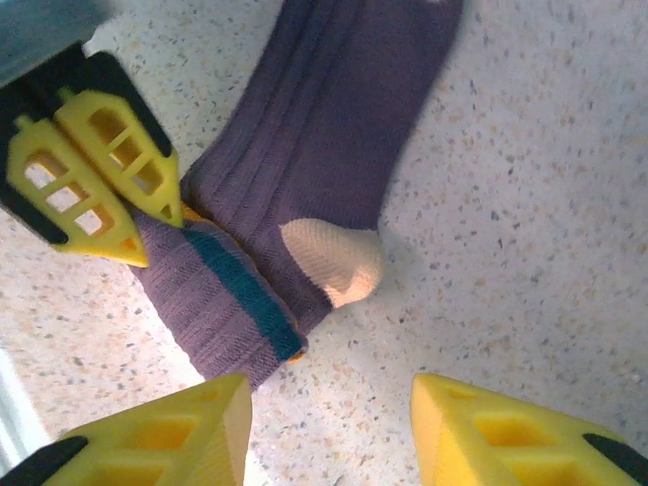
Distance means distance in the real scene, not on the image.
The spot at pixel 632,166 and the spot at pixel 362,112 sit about 11.9 centimetres from each other.
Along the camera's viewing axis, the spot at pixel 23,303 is 19.2 centimetres out.
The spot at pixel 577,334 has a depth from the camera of 16.5 centimetres.
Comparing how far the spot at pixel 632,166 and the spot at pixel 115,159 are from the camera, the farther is the spot at pixel 632,166.
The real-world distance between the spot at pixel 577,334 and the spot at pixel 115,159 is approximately 19.2 centimetres.
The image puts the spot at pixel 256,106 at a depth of 18.0 centimetres.
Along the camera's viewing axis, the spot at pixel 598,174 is 17.1 centimetres out.
